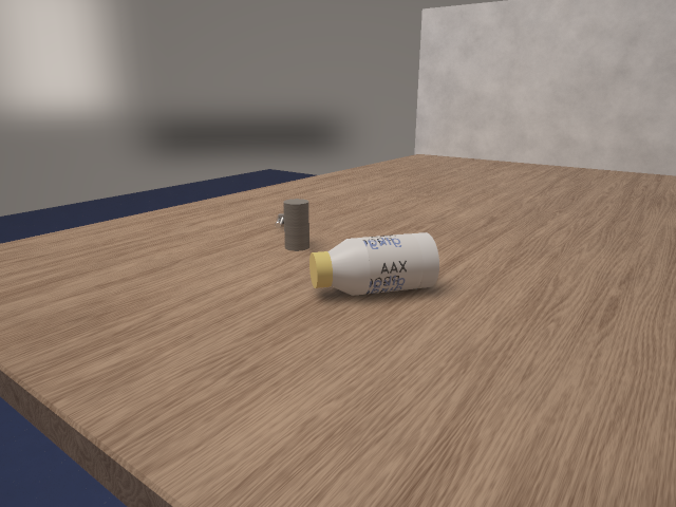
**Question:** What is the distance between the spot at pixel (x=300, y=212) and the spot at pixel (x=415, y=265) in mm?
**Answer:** 165

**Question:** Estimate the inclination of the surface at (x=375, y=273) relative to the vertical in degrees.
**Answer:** 5

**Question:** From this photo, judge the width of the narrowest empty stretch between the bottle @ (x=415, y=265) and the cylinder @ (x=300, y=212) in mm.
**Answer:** 103

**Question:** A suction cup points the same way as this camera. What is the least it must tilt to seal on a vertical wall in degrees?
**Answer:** 19

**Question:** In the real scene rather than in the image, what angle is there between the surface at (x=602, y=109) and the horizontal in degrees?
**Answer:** 90

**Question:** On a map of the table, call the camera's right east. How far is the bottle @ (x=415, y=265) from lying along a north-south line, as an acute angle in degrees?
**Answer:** 75

